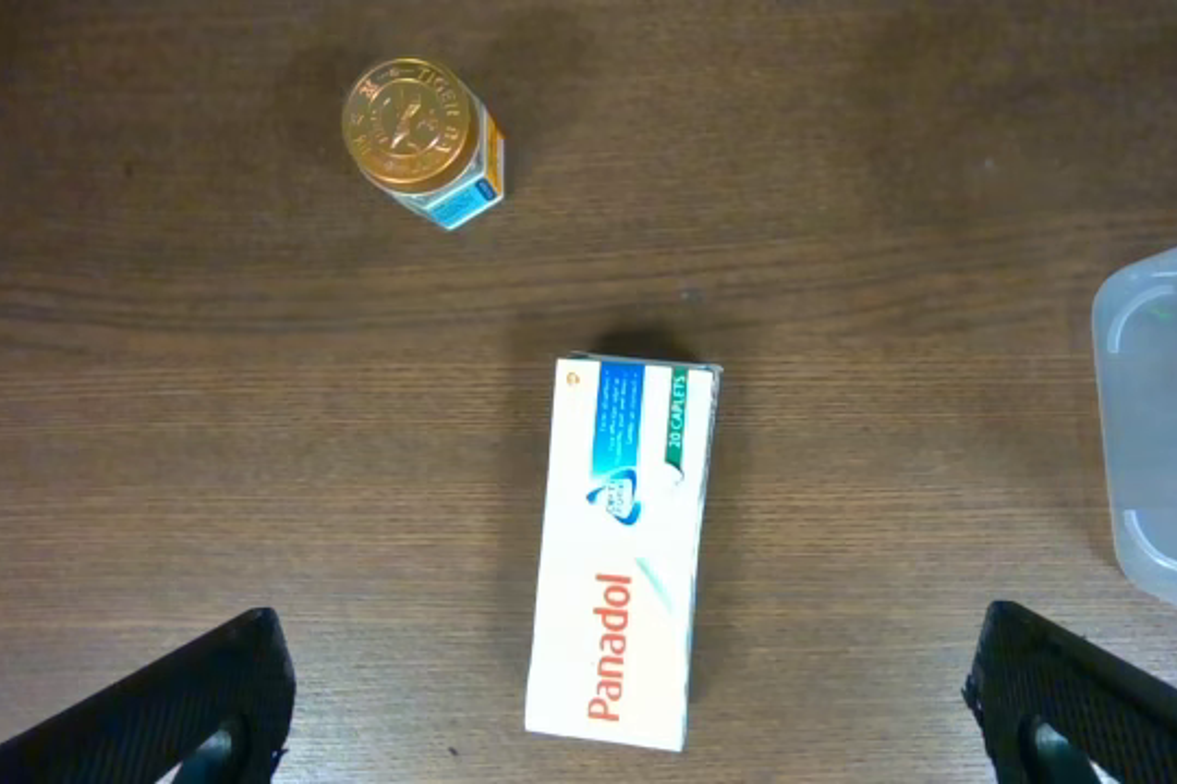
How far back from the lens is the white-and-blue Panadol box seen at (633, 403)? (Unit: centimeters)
22 cm.
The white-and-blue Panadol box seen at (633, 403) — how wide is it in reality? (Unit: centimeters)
About 5 cm, judging by the image.
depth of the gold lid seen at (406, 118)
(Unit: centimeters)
About 21 cm.
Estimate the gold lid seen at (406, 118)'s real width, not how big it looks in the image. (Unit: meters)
About 0.04 m.
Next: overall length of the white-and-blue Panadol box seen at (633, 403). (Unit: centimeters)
About 12 cm, I think.
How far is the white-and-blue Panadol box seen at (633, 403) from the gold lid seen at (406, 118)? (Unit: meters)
roughly 0.11 m
